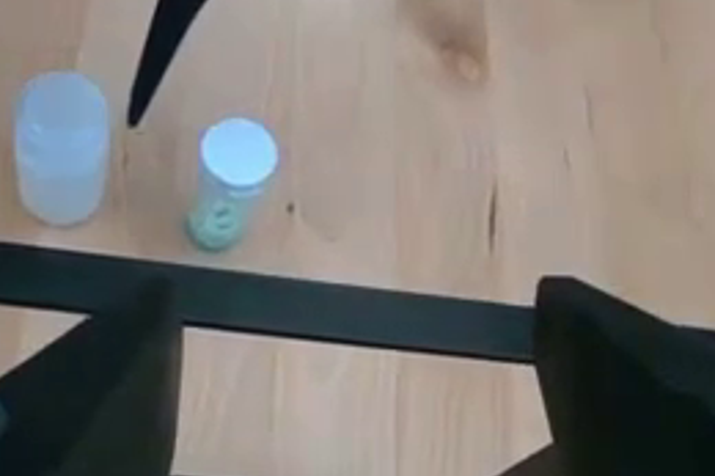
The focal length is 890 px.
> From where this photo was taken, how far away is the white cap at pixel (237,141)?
around 31 cm
